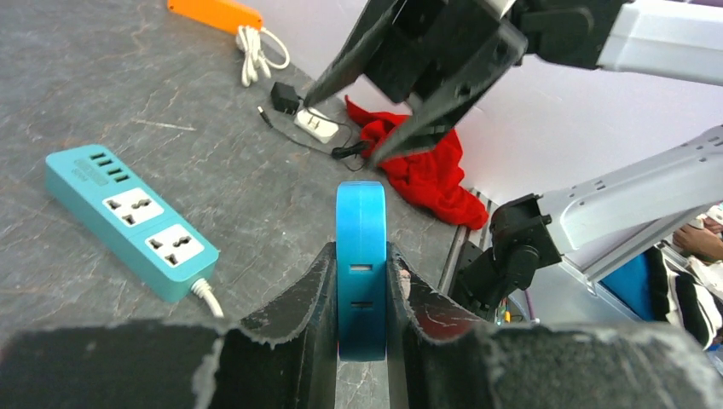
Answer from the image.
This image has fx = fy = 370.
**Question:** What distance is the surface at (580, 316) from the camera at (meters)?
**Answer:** Depth: 0.63m.

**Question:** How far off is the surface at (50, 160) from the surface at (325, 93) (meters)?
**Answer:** Straight line: 0.23m.

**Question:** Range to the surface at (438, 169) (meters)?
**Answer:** Estimated at 0.63m.

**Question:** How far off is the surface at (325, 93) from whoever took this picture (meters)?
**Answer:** About 0.26m.

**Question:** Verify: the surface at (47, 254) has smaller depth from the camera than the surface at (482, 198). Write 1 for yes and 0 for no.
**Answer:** 1

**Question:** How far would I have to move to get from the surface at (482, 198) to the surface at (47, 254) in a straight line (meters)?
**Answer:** Around 0.68m, point to point.

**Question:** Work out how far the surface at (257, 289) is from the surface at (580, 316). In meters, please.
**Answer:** It's about 0.56m.

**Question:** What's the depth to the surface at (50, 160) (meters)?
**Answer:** Its depth is about 0.30m.

